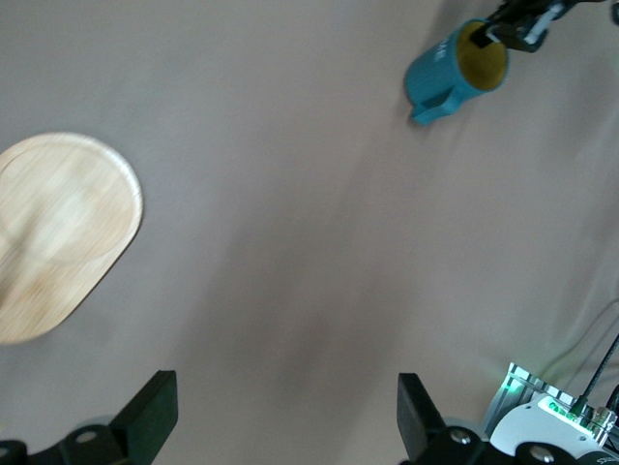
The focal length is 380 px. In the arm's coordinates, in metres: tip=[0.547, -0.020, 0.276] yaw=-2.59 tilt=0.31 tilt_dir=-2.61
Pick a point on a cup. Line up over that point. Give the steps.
Cup: pixel (455, 74)
Spot straight below the gripper: (229, 270)
Error right in the image ≈ 0.244 m
Error up in the image ≈ 0.214 m
Image right, in the arm's axes = (cos(yaw), sin(yaw)) = (cos(-2.59), sin(-2.59)) = (-0.852, -0.524)
Image up, in the arm's axes = (-sin(yaw), cos(yaw)) = (0.524, -0.852)
Move = error right · image right + error up · image up = 0.244 · (-0.852, -0.524) + 0.214 · (0.524, -0.852) = (-0.096, -0.310) m
New position = tip + move = (0.547, -0.020) + (-0.096, -0.310) = (0.451, -0.330) m
Length of the move = √((-0.096)² + (-0.310)²) = 0.325 m
Lined up before moving (within 0.02 m)? 0.325 ≥ 0.02, so no
